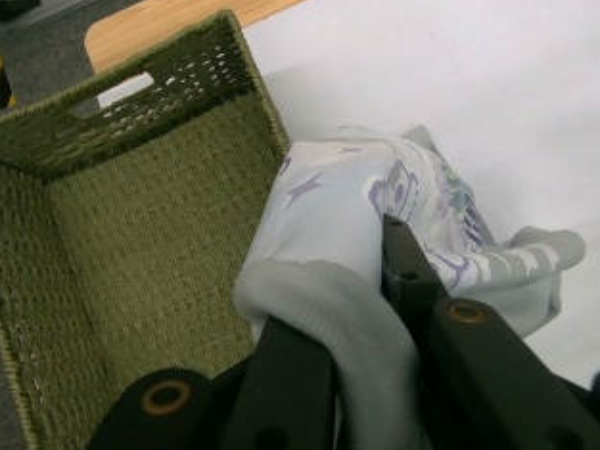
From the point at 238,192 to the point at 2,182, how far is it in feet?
0.694

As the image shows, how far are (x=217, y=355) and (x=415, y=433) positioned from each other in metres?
0.361

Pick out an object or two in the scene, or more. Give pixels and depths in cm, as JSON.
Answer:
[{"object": "cloth", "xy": [359, 311], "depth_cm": 7.3}]

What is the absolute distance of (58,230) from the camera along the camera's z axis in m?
0.435

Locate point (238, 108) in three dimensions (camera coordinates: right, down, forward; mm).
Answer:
(-63, -121, 431)

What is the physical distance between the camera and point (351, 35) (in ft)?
1.429

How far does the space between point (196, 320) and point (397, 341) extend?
1.201 ft

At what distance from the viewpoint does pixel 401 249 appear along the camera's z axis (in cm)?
9.7

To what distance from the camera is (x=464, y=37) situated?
42.4 centimetres

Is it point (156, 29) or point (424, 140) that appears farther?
point (156, 29)

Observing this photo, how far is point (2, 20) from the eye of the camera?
119.8 cm

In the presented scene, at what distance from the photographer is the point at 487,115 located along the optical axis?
0.413 meters

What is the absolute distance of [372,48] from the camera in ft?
1.416

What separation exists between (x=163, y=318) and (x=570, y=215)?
0.412 metres

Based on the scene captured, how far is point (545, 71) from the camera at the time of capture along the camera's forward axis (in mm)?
412

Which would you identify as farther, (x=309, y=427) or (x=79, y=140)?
(x=79, y=140)

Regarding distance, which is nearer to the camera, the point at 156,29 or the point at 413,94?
the point at 413,94

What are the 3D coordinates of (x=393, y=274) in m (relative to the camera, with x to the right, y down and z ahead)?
(0.020, 0.010, 0.087)
